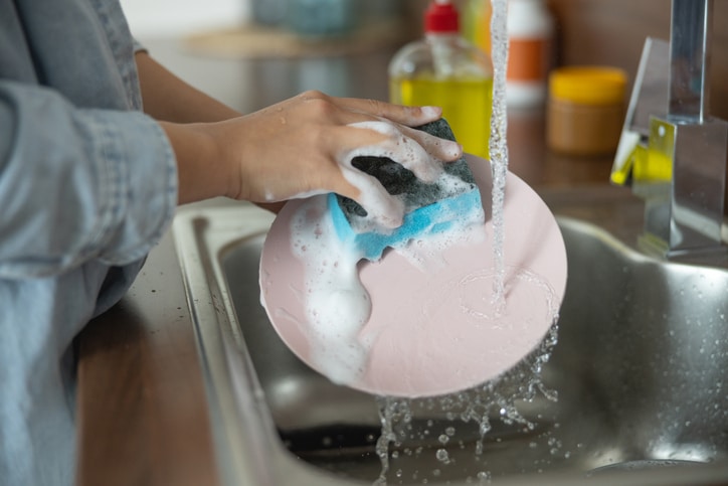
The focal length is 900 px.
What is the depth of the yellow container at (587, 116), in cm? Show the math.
Edge pixels: (587, 65), (587, 155)
Actual size ≈ 11.6 cm
Apparent size = 155 - 65 = 90 px
Depth = focal length * actual size / apparent size = 900 * 11.6 / 90 = 116.0 cm
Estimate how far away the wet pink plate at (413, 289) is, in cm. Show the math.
Edge pixels: (258, 279), (567, 279)
Actual size ≈ 23.1 cm
Apparent size = 567 - 258 = 309 px
Depth = focal length * actual size / apparent size = 900 * 23.1 / 309 = 67.3 cm
